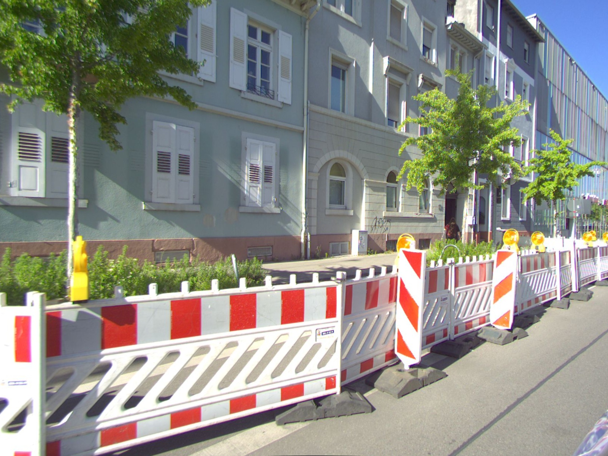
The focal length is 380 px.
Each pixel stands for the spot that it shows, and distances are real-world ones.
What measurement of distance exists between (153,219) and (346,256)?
686cm

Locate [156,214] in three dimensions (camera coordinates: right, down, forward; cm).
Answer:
(-372, -34, 965)

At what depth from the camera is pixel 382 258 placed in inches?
537

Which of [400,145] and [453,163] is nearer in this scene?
[453,163]

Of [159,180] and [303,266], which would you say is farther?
[303,266]

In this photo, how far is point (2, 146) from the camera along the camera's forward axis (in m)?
7.62

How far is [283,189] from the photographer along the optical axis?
12.3 meters

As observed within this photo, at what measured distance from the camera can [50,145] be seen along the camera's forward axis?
809 centimetres

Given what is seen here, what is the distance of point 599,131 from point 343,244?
45.1 metres

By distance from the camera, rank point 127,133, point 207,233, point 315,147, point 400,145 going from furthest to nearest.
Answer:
point 400,145
point 315,147
point 207,233
point 127,133

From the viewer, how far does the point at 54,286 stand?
15.1ft

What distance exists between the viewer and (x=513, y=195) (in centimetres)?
2538

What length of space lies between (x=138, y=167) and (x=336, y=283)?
18.1 ft

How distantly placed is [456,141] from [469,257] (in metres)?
3.65

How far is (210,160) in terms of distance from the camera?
10.6 meters

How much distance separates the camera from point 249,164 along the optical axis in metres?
11.4

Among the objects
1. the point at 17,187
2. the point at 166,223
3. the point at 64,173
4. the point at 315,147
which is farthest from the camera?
the point at 315,147

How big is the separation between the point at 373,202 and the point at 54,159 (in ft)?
35.8

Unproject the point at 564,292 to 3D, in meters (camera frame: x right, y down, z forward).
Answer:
(5.13, 1.21, 7.28)

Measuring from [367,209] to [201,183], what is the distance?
715cm

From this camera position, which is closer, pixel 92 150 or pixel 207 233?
pixel 92 150

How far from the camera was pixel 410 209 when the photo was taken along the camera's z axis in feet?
56.3

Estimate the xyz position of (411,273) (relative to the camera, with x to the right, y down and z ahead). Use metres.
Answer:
(3.21, 1.30, 11.11)
